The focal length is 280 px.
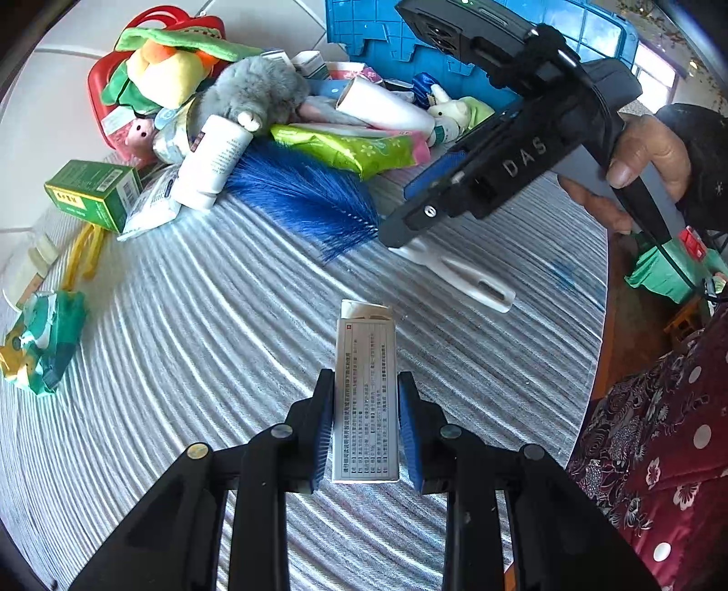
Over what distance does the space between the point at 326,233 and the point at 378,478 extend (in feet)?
0.558

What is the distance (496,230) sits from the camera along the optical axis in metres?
0.218

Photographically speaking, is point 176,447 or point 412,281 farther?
point 412,281

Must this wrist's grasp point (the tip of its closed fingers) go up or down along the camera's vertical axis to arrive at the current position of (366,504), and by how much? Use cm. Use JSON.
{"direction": "down", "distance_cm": 6.3}

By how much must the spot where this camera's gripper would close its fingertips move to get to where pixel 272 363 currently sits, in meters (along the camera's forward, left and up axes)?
(0.022, 0.051, 0.003)

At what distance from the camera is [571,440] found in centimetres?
12.6

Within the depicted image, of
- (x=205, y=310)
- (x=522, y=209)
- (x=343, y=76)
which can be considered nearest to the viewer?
(x=205, y=310)

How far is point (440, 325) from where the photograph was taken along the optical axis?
16.8 cm

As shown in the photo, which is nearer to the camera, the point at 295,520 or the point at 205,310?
the point at 295,520

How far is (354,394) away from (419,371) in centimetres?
5.4

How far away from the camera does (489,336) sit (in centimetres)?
16.5

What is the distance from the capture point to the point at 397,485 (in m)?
0.120

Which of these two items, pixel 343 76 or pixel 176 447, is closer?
pixel 176 447

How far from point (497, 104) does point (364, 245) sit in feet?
1.405

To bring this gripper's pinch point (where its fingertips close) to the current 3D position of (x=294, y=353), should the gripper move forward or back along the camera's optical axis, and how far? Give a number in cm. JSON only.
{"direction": "forward", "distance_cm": 2.6}

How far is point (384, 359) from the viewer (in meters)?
0.122

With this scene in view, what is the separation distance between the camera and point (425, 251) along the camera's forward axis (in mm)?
200

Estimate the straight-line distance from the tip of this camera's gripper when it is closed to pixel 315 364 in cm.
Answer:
3.5

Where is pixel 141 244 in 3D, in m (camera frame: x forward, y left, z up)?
(0.204, 0.215, 0.062)

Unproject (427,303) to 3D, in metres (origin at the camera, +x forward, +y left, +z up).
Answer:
(0.176, -0.042, 0.003)

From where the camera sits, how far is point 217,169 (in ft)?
0.702

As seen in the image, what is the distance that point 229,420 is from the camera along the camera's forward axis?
0.133 metres

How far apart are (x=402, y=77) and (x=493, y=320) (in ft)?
1.882

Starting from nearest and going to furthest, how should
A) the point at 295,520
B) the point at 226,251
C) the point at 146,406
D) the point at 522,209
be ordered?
the point at 295,520
the point at 146,406
the point at 226,251
the point at 522,209

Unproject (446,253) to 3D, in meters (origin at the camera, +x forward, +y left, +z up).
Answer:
(0.199, -0.062, 0.040)

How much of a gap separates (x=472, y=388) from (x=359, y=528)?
98 millimetres

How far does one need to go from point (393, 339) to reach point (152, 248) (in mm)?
231
